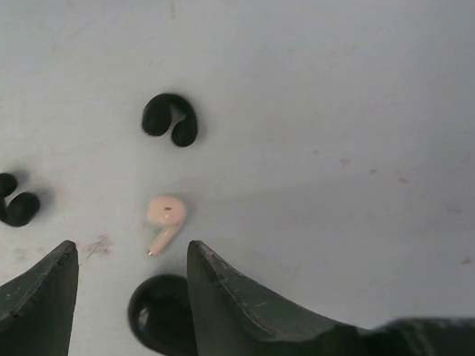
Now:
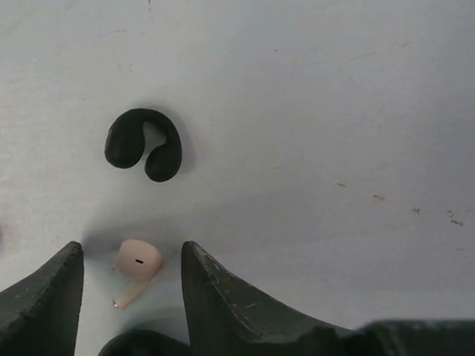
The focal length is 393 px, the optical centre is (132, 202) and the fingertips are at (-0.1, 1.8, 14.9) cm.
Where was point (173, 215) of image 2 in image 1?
[194, 173]
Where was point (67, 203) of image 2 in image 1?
[109, 169]
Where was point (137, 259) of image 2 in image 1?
[167, 208]
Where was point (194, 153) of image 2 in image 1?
[208, 125]
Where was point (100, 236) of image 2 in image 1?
[135, 193]
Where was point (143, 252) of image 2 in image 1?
[171, 204]
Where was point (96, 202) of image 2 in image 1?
[132, 166]
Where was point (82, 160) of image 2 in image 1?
[122, 133]
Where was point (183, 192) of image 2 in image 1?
[201, 155]
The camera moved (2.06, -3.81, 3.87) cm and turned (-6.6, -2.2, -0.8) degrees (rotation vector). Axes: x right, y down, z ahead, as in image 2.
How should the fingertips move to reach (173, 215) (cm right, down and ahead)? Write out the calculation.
Match in image 1: (194, 173)
Lens distortion: small
With the camera's turn undone = (194, 173) rotated by (6.6, 2.2, 0.8) degrees = (211, 128)
Parallax in y = 128 − 215 = -87 px
Pixels from centre = 128 − 202 = -74 px
Depth = (focal length × move down − pixels from centre × move ahead) ÷ parallax = (393 × (-3.81) − (-74) × 3.87) ÷ (-87) = (-1497.33 − (-286.38)) ÷ (-87) = -1210.95 ÷ (-87) = 13.9 cm
Right of the camera = (x − centre x) × depth ÷ focal length = (173 − 132) × 13.9 ÷ 393 = 1.5 cm
Down from the camera = (y − centre y) × depth ÷ focal length = (215 − 202) × 13.9 ÷ 393 = 0.5 cm
Offset = (right, down, depth) − fingertips = (1.5, 0.5, 13.9) − (-0.1, 1.8, 14.9) = (1.6, -1.3, -1.0) cm
Would closing now pinch that exact spot? maybe
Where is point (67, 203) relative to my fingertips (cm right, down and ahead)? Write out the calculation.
Match in image 1: (109, 169)
Lens distortion: small
With the camera's turn undone = (109, 169) rotated by (6.6, 2.2, 0.8) degrees = (125, 123)
Parallax in y = 123 − 203 = -80 px
Pixels from centre = 123 − 202 = -79 px
Depth = (focal length × move down − pixels from centre × move ahead) ÷ parallax = (393 × (-3.81) − (-79) × 3.87) ÷ (-80) = (-1497.33 − (-305.73)) ÷ (-80) = -1191.6 ÷ (-80) = 14.9 cm
Right of the camera = (x − centre x) × depth ÷ focal length = (67 − 132) × 14.9 ÷ 393 = -2.5 cm
Down from the camera = (y − centre y) × depth ÷ focal length = (203 − 202) × 14.9 ÷ 393 = 0.0 cm
Offset = (right, down, depth) − fingertips = (-2.5, 0.0, 14.9) − (-0.1, 1.8, 14.9) = (-2.4, -1.8, 0.0) cm
Would closing now pinch that exact spot? maybe
